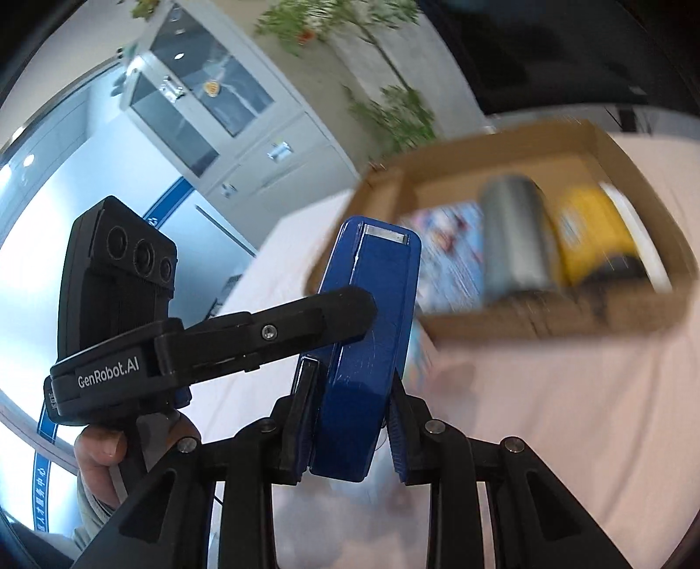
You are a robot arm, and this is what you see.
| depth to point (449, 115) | 85.9 centimetres |
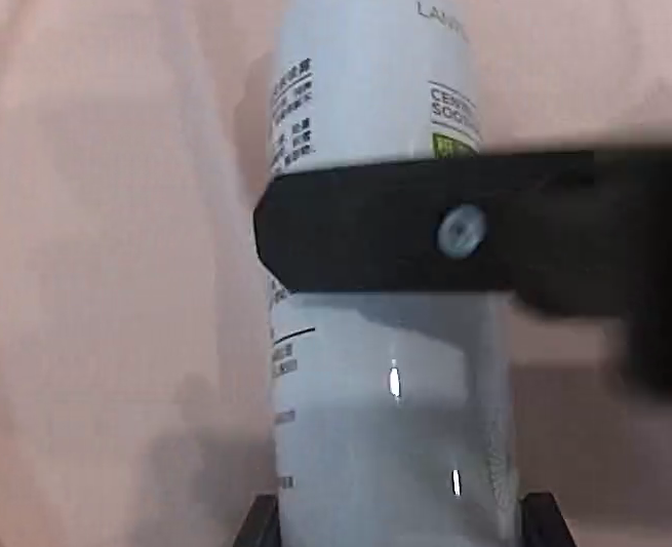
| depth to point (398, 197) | 7.7 centimetres |
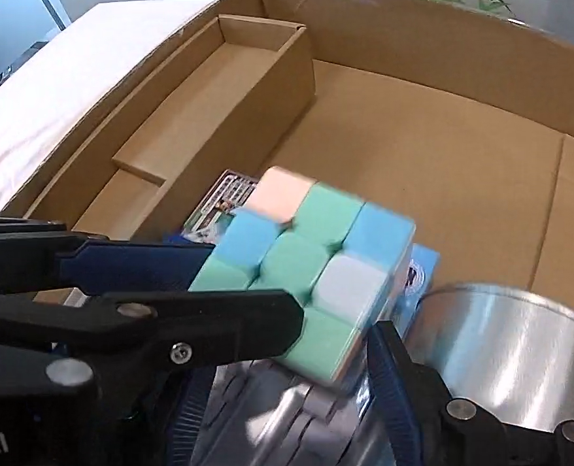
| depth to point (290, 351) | 11.3 centimetres |
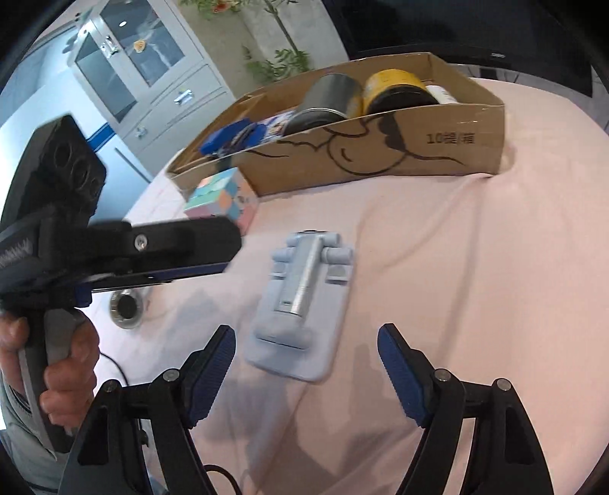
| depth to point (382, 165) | 21.1 centimetres |
